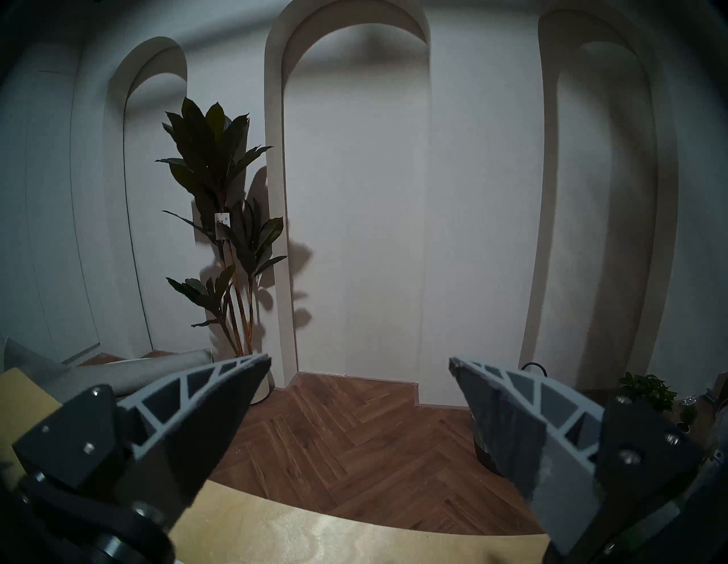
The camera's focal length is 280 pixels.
Of point [511, 308] and point [309, 309], the more distant from the viewpoint is point [309, 309].
Point [411, 366] and point [151, 159] are 2.16 m apart.
Looking through the camera, point [286, 369] is about 1.65 m away.
The difference in camera distance, point [153, 68] minus point [312, 461], is 0.37 m.
The distance from the camera to point [151, 159] is 1.63 m.
Point [411, 366] appears at a camera distance of 1.64 m.
